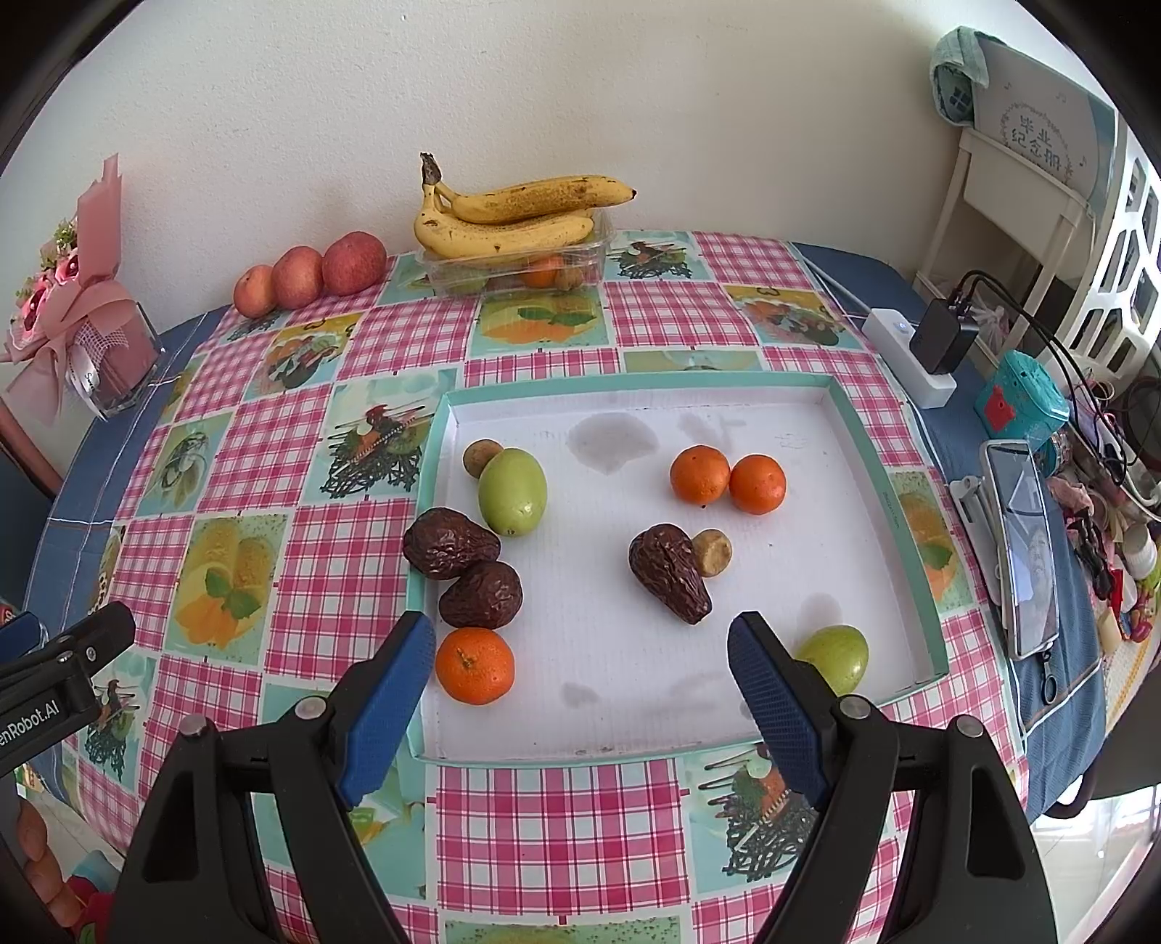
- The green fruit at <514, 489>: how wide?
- about 3.7 cm
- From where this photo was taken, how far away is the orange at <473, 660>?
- about 19.0 cm
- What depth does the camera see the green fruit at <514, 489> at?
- about 23.4 cm
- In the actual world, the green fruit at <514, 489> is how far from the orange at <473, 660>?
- about 9.1 cm
